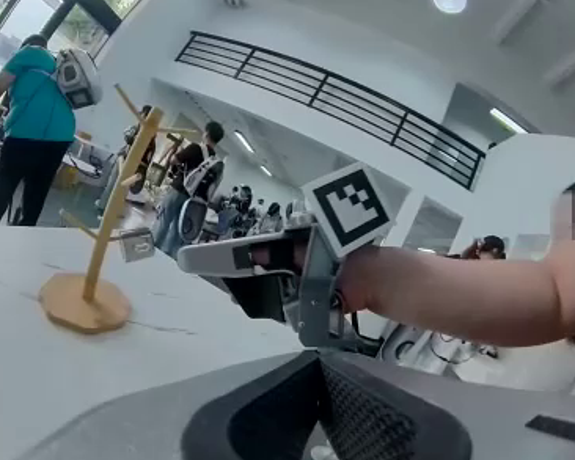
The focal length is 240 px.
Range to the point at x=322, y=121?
Depth: 3.595 meters.
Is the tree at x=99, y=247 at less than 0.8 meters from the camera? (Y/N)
Y
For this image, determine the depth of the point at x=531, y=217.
Looks like 1.664 meters.
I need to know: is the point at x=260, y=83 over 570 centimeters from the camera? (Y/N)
N
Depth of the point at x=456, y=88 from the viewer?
Around 3.243 meters.
